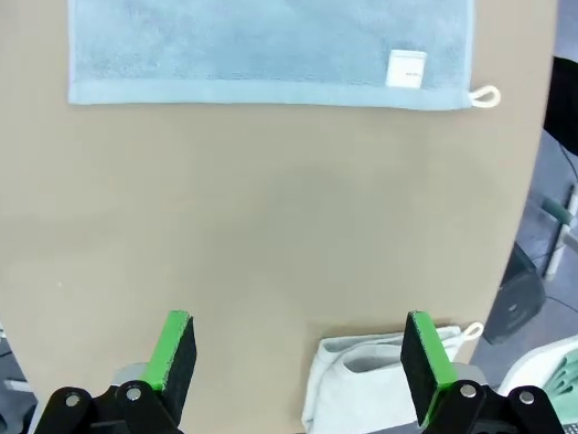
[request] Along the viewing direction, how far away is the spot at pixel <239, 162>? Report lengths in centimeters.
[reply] 33 centimeters
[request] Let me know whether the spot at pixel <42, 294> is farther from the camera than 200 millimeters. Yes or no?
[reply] yes
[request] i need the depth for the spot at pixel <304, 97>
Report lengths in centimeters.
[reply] 31 centimeters
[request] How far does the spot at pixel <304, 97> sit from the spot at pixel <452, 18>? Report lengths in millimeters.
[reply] 152 millimeters
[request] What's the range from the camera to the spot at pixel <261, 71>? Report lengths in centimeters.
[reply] 30 centimeters
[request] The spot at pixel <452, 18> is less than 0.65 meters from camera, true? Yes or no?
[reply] yes
